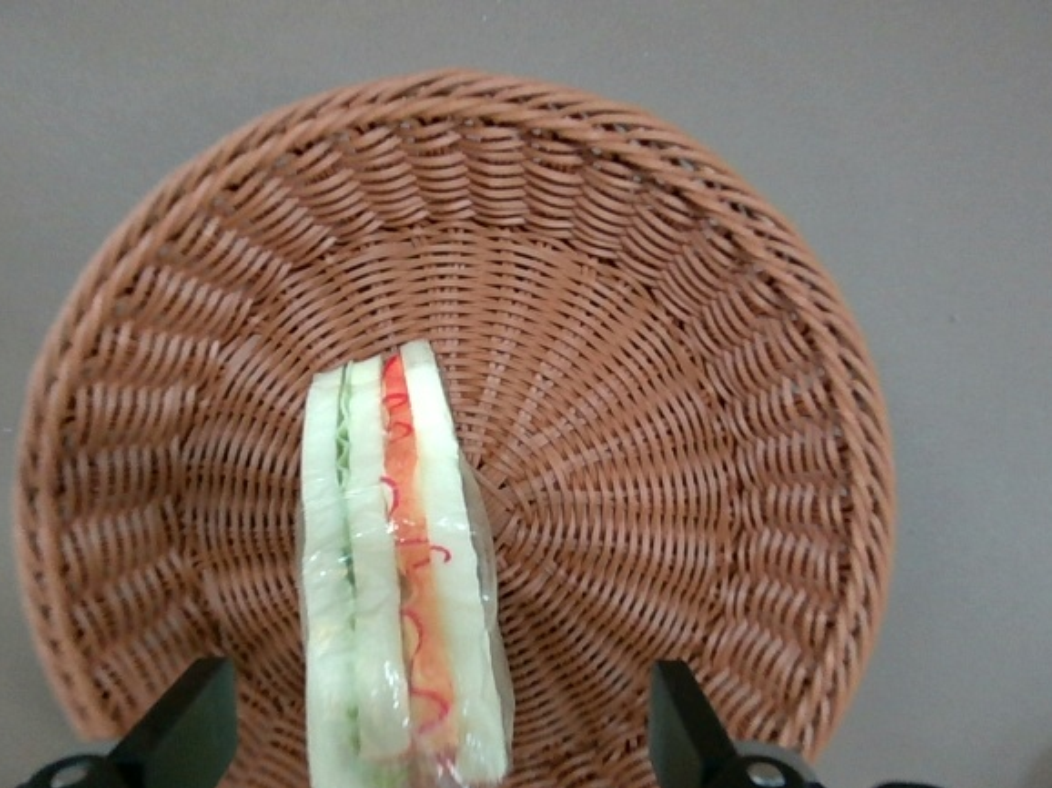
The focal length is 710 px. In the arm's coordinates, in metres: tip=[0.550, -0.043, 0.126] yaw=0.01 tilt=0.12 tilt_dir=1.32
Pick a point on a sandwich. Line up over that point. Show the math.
Sandwich: pixel (397, 603)
Going straight down, the gripper lands at: (449, 650)
Offset right in the image ≈ -0.014 m
Offset up in the image ≈ 0.011 m
Image right, in the arm's axes = (cos(yaw), sin(yaw)) = (cos(0.01), sin(0.01)) = (1.000, 0.010)
Image up, in the arm's axes = (-sin(yaw), cos(yaw)) = (-0.010, 1.000)
Move = offset right × image right + offset up × image up = -0.014 × (1.000, 0.010) + 0.011 × (-0.010, 1.000) = (-0.014, 0.011) m
New position = tip + move = (0.550, -0.043) + (-0.014, 0.011) = (0.536, -0.032) m
Distance to move = √((-0.014)² + 0.011²) = 0.018 m
Lined up already (within 0.02 m)? 0.018 < 0.02, so yes
